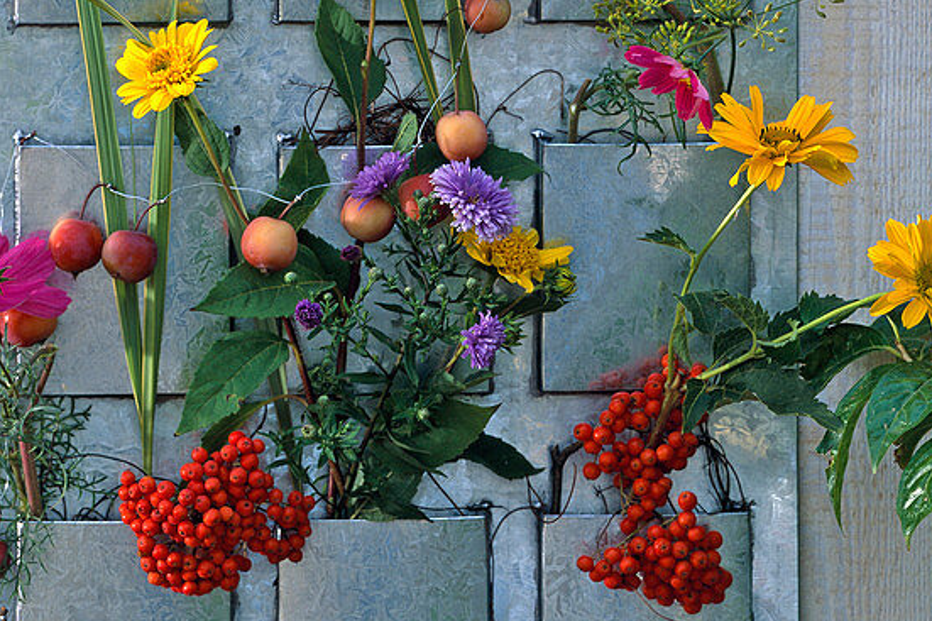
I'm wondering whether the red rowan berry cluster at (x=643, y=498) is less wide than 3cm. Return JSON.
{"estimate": false}

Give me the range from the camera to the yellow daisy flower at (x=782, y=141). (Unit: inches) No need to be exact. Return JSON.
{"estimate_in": 39}

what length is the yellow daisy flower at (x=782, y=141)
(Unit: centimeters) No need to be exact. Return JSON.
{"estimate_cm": 7}

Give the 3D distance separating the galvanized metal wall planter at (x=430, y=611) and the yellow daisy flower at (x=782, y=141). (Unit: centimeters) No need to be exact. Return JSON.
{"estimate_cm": 31}

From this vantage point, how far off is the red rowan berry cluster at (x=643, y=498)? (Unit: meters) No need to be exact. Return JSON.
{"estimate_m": 1.02}

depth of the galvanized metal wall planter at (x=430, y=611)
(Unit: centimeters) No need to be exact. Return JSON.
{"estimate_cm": 106}

